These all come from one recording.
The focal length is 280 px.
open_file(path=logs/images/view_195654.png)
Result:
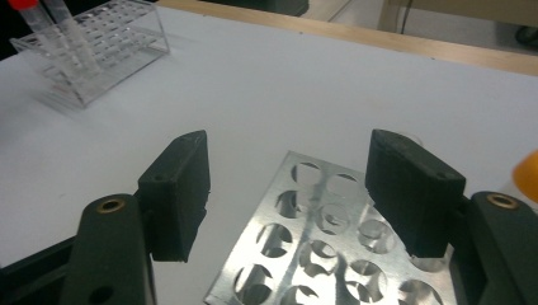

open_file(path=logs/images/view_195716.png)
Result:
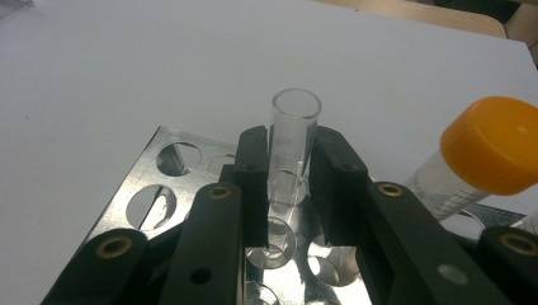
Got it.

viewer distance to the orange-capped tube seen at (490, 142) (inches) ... 2.3
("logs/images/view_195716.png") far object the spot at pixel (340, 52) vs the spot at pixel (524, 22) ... spot at pixel (524, 22)
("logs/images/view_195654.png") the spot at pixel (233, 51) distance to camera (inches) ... 16.7
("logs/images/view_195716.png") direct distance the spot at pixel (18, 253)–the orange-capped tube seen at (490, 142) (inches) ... 9.0
